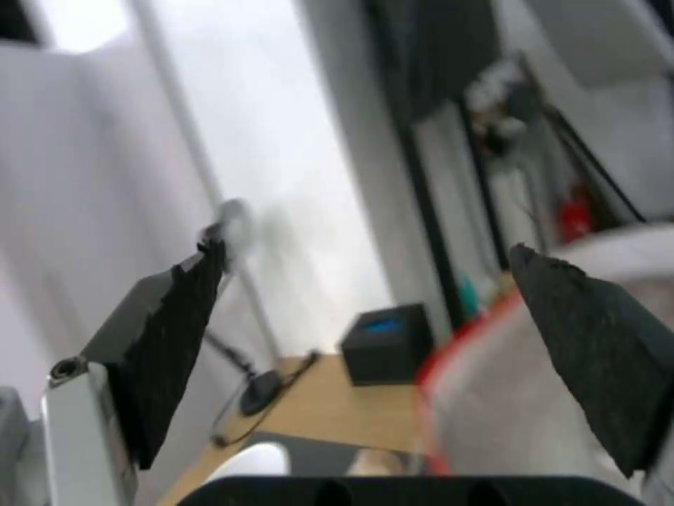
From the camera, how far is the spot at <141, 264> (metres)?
1.224m
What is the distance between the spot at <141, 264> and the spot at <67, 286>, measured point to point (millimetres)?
231mm
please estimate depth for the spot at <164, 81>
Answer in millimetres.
1114mm
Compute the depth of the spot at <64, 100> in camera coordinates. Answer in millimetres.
1079mm
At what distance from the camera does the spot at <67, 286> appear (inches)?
40.4in
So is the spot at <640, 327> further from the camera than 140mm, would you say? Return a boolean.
false
